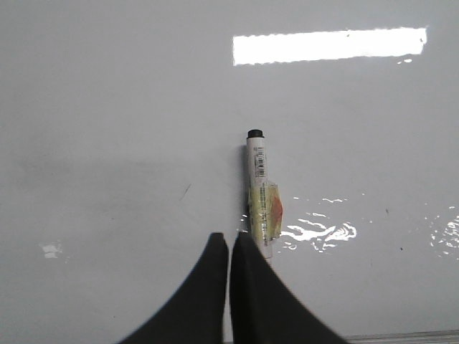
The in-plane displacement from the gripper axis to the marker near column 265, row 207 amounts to 3 cm to the right and 7 cm down.
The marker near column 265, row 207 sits 17 cm from the gripper's fingertips.
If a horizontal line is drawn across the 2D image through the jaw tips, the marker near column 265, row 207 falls above it.
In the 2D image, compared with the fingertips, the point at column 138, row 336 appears lower.
